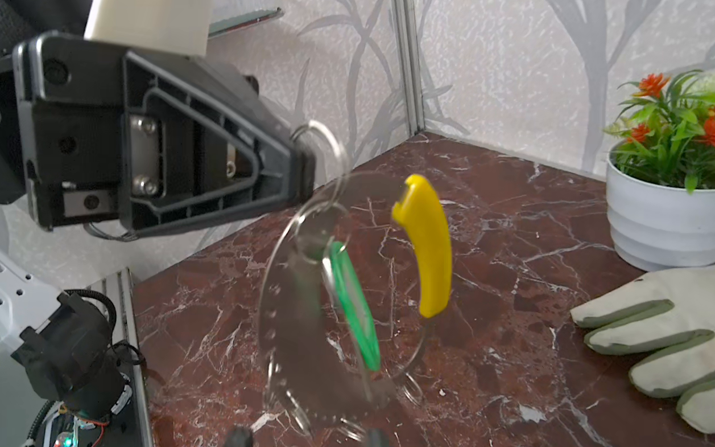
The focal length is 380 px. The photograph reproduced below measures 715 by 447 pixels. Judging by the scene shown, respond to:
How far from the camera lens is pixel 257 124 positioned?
111mm

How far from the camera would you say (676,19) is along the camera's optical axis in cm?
53.4

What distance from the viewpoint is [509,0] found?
26.81 inches

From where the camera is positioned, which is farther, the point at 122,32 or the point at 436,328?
the point at 436,328

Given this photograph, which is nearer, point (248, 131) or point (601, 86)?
point (248, 131)

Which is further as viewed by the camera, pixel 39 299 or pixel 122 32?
pixel 39 299

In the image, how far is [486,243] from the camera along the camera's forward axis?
1.891ft

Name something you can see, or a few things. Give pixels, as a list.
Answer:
- keyring (428,250)
- keys (352,307)

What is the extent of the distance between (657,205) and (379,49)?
611 mm

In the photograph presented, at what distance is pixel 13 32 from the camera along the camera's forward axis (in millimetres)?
159

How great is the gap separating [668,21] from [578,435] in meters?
0.48

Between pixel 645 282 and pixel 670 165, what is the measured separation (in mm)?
111

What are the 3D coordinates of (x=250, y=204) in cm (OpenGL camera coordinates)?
(-3.4, 0.5, -11.6)

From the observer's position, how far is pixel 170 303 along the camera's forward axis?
1.960 ft

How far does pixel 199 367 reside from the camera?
0.48 metres

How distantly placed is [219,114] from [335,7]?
75.8cm

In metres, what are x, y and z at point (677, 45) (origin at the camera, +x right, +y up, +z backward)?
(0.390, 0.207, -0.545)

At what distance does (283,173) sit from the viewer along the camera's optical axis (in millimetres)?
109
